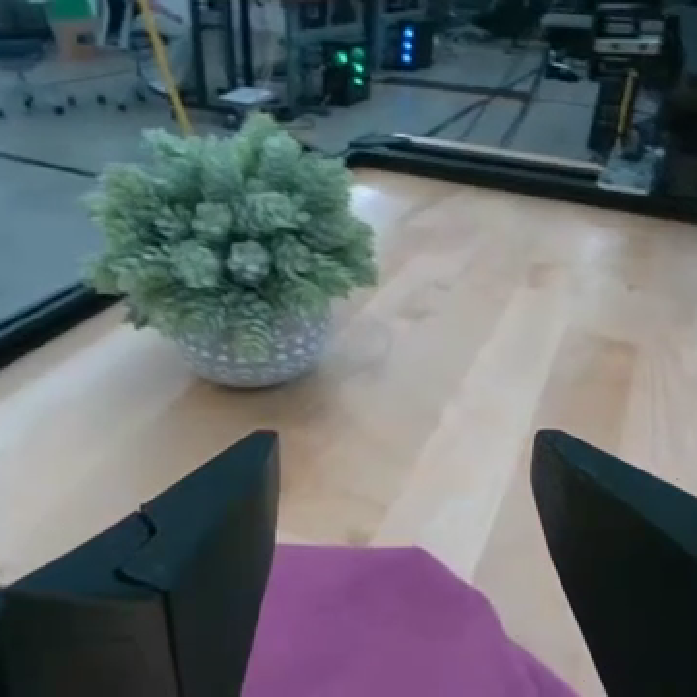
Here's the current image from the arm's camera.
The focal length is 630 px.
From where this photo was taken, how far away is the magenta cloth seen at (378, 628)?

Looks like 7.9 inches.

